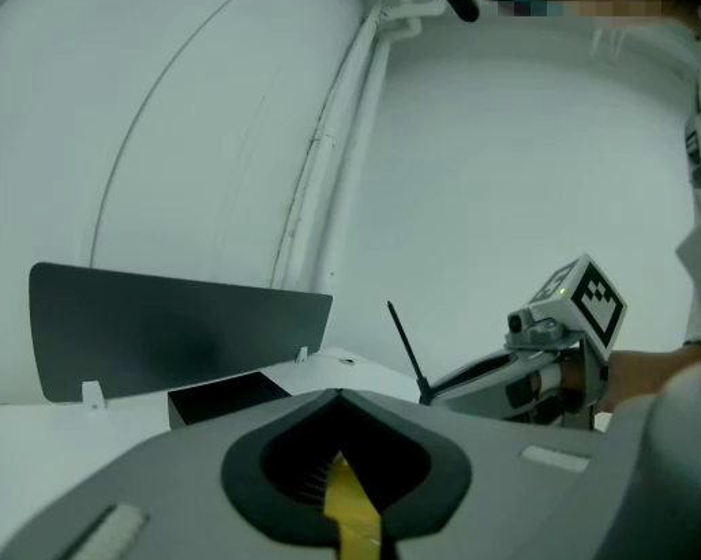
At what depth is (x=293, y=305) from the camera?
1.984 feet

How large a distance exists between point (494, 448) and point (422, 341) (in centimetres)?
87.3

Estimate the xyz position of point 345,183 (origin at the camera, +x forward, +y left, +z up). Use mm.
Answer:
(844, 17, 418)

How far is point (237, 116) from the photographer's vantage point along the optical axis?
432 mm

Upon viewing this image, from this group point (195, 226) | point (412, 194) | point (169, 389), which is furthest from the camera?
point (412, 194)

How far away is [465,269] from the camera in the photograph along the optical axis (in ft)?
2.65

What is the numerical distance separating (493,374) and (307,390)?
0.52m

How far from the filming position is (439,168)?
88.5 cm

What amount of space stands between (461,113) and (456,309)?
1031 millimetres

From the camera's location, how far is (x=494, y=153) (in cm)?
79.5

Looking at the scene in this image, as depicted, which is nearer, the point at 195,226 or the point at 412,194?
the point at 195,226

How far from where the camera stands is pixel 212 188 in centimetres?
43.4

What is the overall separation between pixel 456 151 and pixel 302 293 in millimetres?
975

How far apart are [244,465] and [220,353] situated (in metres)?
0.49

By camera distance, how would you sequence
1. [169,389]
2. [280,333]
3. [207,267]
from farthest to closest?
[280,333]
[207,267]
[169,389]

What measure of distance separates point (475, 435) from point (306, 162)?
0.81 meters

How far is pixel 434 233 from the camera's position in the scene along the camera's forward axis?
2.842 feet

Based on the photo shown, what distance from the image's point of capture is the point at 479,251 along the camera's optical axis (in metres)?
0.79

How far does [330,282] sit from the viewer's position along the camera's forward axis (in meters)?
0.83

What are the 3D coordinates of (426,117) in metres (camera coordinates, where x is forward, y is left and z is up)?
(0.942, -0.425, 0.892)

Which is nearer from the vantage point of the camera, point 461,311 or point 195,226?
point 195,226

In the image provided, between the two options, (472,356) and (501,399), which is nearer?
(501,399)

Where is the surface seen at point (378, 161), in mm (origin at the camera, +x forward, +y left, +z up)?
(1001, -152, 624)
